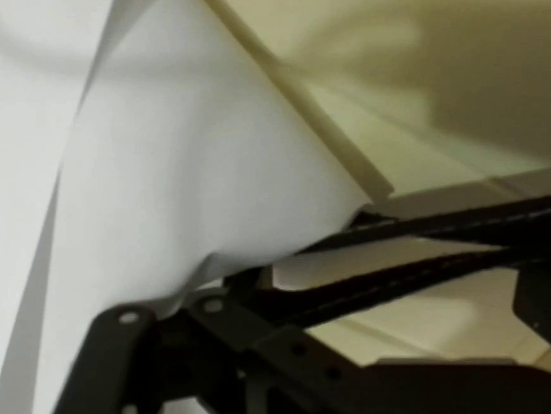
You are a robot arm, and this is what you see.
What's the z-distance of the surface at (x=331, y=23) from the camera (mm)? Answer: The depth is 146 mm.
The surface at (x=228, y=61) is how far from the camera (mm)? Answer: That's 146 mm.
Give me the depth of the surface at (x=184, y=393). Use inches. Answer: I'd say 4.5 in.
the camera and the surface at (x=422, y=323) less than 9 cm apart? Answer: No
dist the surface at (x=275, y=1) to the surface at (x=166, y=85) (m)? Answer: Looks like 0.043 m.
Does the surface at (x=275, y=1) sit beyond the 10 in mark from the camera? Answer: No
